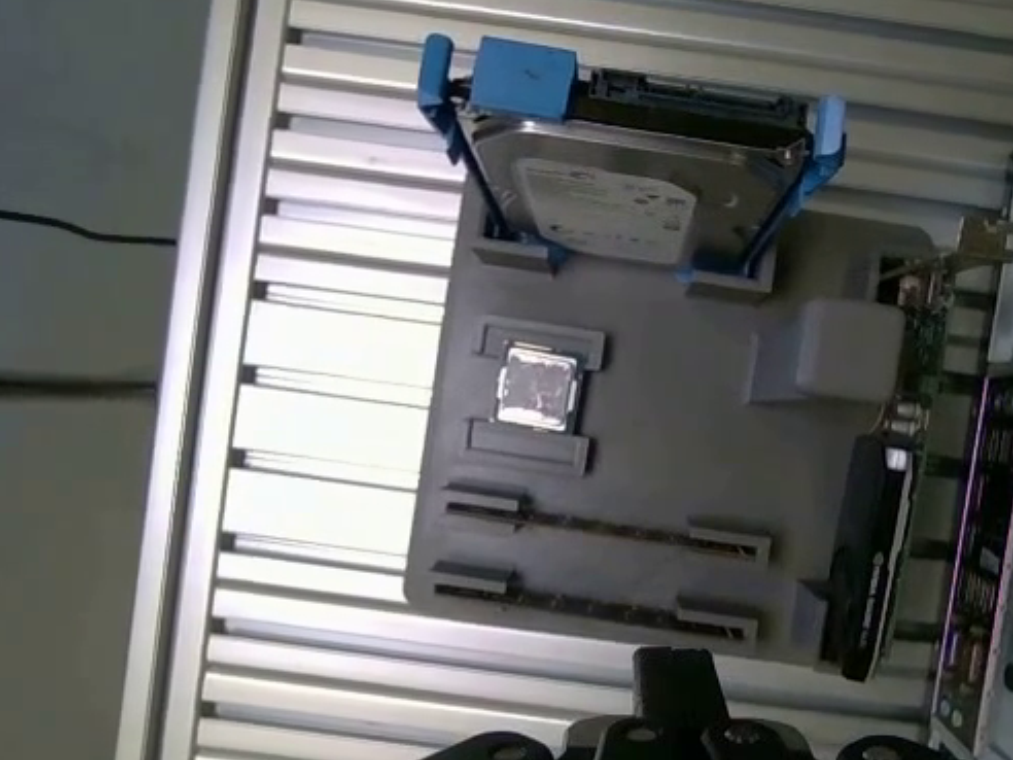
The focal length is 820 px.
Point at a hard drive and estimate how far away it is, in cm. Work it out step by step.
Pixel: (612, 165)
Opposite edges: (442, 133), (805, 199)
Size in pixels = sqrt((805 - 442)**2 + (199 - 133)**2) = 369 px
Physical size ~ 11.0 cm
Distance = focal length * physical size / size in pixels = 820 * 11.0 / 369 = 24.4 cm
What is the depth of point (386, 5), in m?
0.373
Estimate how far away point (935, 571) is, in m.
0.379
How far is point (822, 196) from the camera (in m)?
0.375
